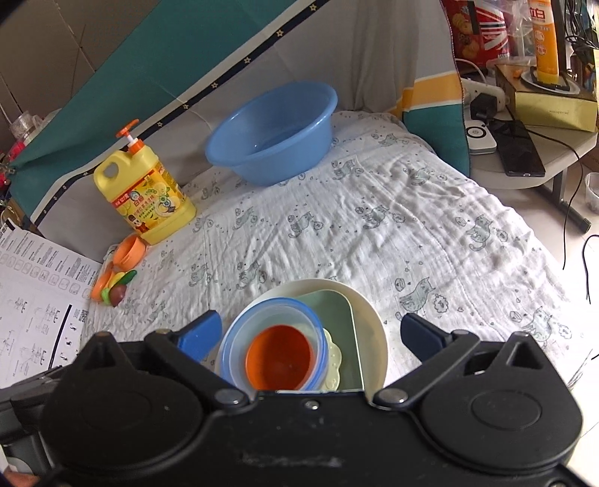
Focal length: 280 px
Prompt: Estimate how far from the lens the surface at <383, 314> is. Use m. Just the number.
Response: 0.262

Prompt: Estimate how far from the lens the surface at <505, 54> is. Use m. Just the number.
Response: 0.482

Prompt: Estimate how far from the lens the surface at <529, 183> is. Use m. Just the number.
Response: 0.355

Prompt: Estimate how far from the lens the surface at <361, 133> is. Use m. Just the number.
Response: 0.506

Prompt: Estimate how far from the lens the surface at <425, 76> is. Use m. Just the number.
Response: 0.416

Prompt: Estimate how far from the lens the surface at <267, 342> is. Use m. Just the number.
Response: 0.246

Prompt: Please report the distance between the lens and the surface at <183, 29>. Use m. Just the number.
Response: 0.397

